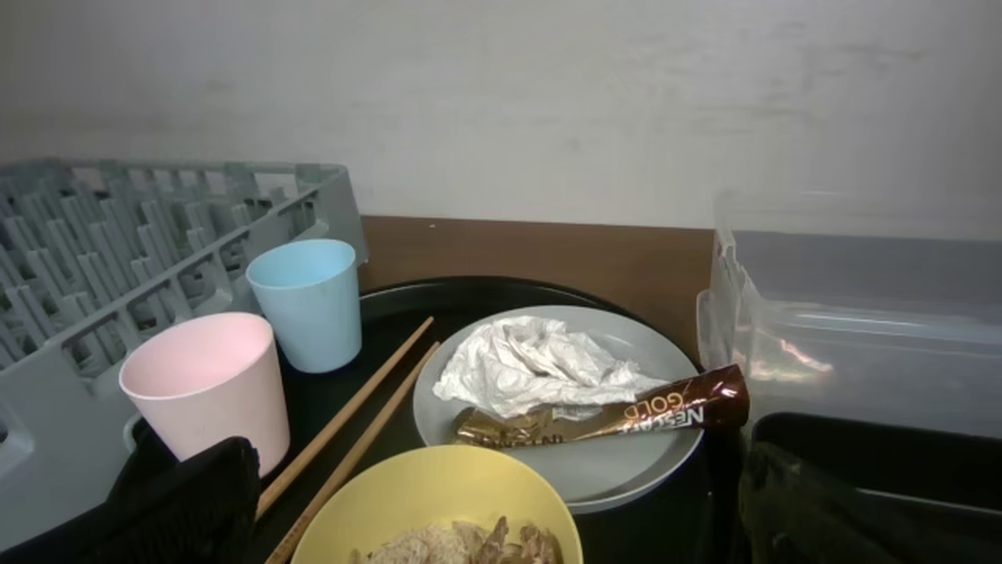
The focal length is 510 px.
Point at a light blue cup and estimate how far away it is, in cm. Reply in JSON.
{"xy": [293, 295], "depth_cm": 33.3}
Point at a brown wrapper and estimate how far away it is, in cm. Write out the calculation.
Pixel: (705, 400)
Edge pixels: (455, 423), (746, 394)
Span in the image = sqrt((746 - 455)^2 + (423 - 394)^2) = 292 px
Actual span ≈ 16.3 cm
Depth = focal length * actual span / span in the image = 510 * 16.3 / 292 = 28.5 cm
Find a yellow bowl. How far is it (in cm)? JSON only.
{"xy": [440, 484], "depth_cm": 25.5}
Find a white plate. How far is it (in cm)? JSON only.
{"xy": [603, 470], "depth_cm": 29.3}
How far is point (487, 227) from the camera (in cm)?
62.2
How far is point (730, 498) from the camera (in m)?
0.270
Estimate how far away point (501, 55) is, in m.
0.548
